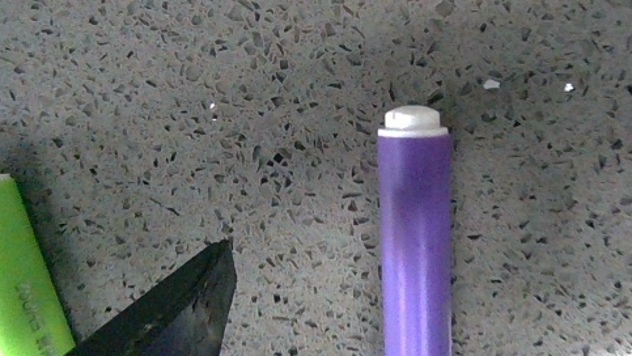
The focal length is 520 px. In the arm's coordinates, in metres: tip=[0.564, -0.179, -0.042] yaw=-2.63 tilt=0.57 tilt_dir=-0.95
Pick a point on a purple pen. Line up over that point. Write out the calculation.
Purple pen: at (414, 145)
Where the gripper would land: (433, 254)
Offset right in the image ≈ -0.004 m
Offset up in the image ≈ 0.023 m
Image right, in the arm's axes = (cos(yaw), sin(yaw)) = (cos(-2.63), sin(-2.63)) = (-0.872, -0.490)
Image up, in the arm's axes = (-sin(yaw), cos(yaw)) = (0.490, -0.872)
Move = offset right × image right + offset up × image up = -0.004 × (-0.872, -0.490) + 0.023 × (0.490, -0.872) = (0.015, -0.018) m
Target = tip + move = (0.564, -0.179) + (0.015, -0.018) = (0.579, -0.197) m
Length of the move = √(0.015² + (-0.018)²) = 0.023 m
Lined up before moving (within 0.02 m)? 0.023 ≥ 0.02, so no
